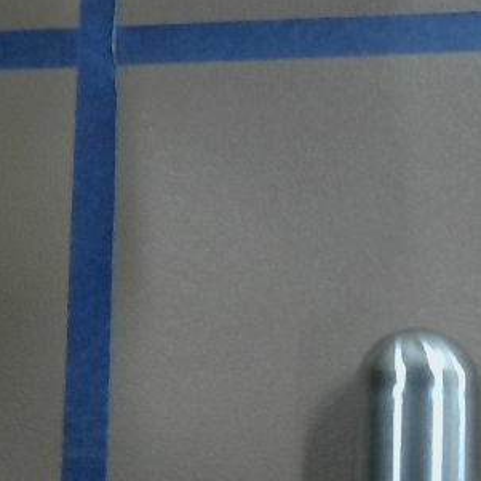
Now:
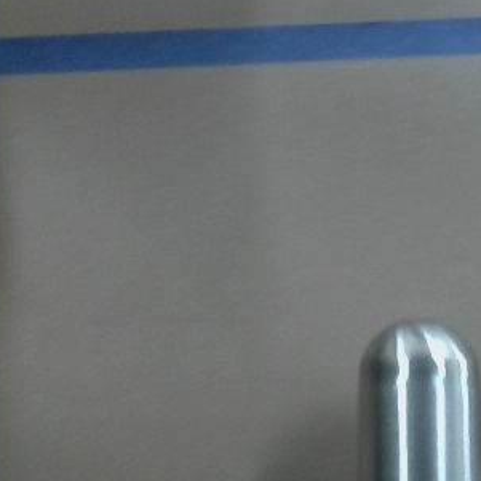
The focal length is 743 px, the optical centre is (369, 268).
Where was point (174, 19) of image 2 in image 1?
[313, 7]
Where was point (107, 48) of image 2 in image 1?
[242, 37]
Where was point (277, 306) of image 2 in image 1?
[421, 317]
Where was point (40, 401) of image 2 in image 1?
[169, 413]
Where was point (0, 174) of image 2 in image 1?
[129, 170]
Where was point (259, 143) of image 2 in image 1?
[403, 140]
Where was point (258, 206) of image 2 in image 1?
[401, 209]
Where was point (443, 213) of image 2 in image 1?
out of view
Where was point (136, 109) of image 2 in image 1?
[272, 102]
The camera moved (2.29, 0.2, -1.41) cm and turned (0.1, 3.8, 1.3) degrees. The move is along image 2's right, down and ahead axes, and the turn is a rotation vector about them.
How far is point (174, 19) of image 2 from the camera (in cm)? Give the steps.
In image 1: (313, 7)
Lens distortion: small
With the camera's turn undone = (313, 7) rotated by (-0.1, -3.8, -1.3) degrees = (257, 8)
Shift in x = 257 - 174 = 83 px
Pixels from centre = 257 - 369 = -112 px
Depth = (focal length · move right - pixels from centre · move ahead) / shift = (743 · 2.29 - (-112) · (-1.41)) / 83 = (1701.47 - 157.92) / 83 = 1543.55 / 83 = 18.6 cm
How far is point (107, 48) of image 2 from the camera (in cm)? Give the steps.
In image 1: (242, 37)
Lens distortion: small
With the camera's turn undone = (242, 37) rotated by (-0.1, -3.8, -1.3) degrees = (185, 39)
Shift in x = 185 - 107 = 78 px
Pixels from centre = 185 - 369 = -184 px
Depth = (focal length · move right - pixels from centre · move ahead) / shift = (743 · 2.29 - (-184) · (-1.41)) / 78 = (1701.47 - 259.44) / 78 = 1442.03 / 78 = 18.5 cm
